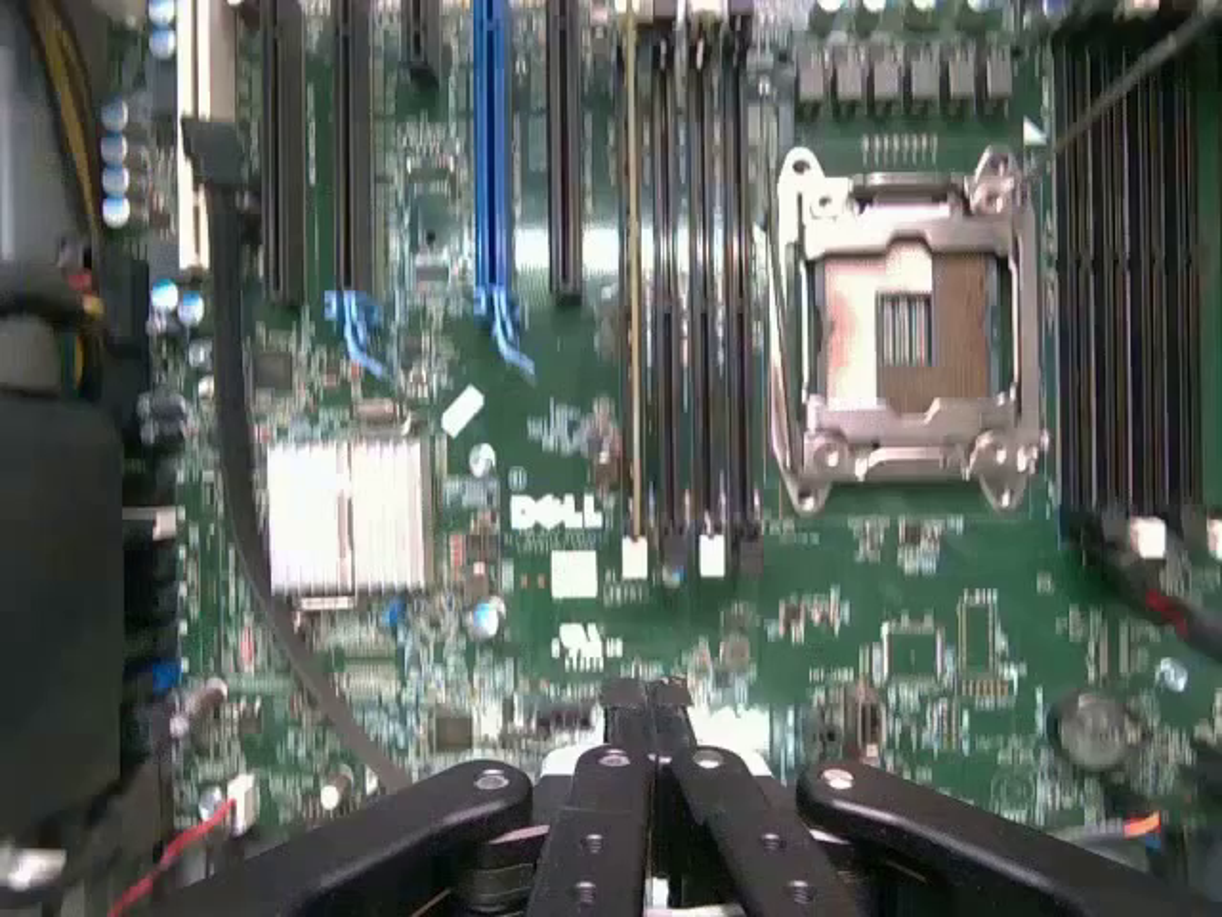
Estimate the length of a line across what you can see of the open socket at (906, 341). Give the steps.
Physical size ≈ 8.6 cm
Opposite edges: (903, 174), (909, 480)
Apparent size = √((909 - 903)² + (480 - 174)²) = 306 px
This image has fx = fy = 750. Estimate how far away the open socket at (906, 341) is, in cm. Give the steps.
Distance from the camera = focal length × physical size / apparent size = 750 × 8.6 / 306 = 21.1 cm
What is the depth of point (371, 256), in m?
0.220
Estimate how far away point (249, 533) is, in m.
0.219
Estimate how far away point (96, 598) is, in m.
0.189
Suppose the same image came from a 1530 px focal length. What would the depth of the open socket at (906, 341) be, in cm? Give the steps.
Distance from the camera = focal length × physical size / apparent size = 1530 × 8.6 / 306 = 43.0 cm
